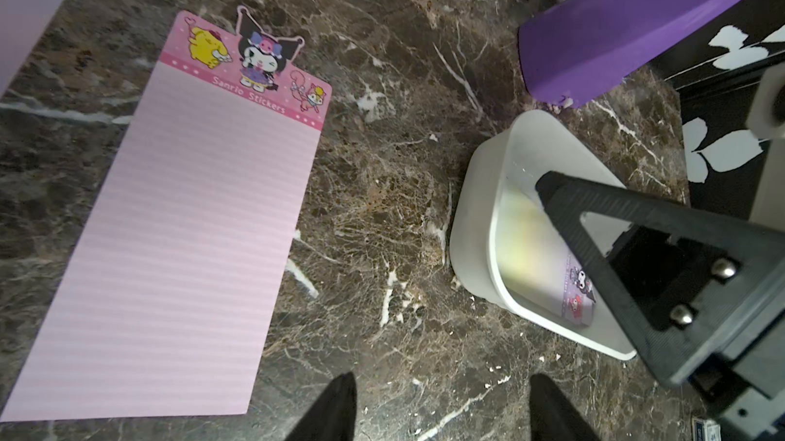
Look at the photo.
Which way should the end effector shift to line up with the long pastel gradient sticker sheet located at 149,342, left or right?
left
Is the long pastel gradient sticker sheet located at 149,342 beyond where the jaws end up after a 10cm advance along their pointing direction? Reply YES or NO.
NO
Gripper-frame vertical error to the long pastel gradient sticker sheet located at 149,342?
down by 4.8cm
